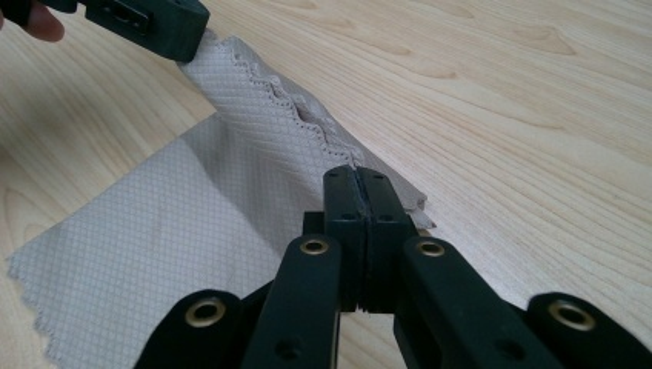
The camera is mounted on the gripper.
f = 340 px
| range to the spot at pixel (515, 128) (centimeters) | 17.9 |
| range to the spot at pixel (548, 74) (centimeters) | 19.7 |
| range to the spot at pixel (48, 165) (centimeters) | 18.9 |
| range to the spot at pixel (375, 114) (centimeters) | 19.1 |
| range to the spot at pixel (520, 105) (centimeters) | 18.7 |
